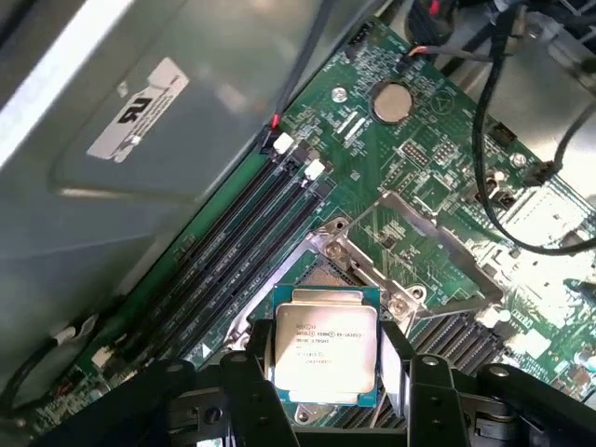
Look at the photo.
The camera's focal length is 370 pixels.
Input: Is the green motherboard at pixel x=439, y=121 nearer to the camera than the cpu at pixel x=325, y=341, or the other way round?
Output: the cpu
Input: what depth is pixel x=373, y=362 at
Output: approx. 13.9 centimetres
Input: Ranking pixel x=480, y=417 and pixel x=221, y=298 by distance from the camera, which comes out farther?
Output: pixel x=221, y=298
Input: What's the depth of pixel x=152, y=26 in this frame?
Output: approx. 7.4 centimetres
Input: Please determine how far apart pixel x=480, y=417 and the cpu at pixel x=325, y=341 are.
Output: approx. 5.9 centimetres
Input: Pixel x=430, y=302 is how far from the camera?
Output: approx. 20.1 centimetres
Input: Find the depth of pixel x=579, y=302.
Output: approx. 19.7 centimetres
